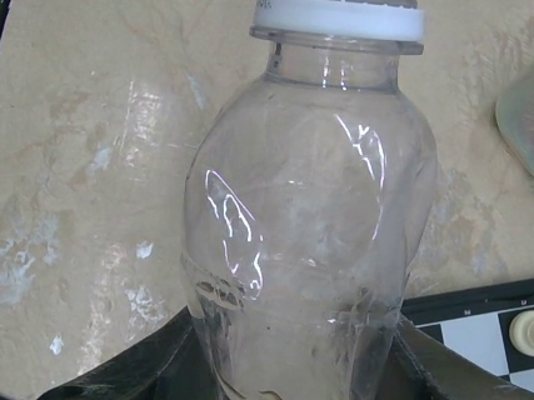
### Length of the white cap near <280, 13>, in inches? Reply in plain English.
Along its longest axis, the white cap near <280, 13> measures 1.2 in.

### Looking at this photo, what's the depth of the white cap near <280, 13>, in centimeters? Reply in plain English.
The white cap near <280, 13> has a depth from the camera of 8.2 cm.

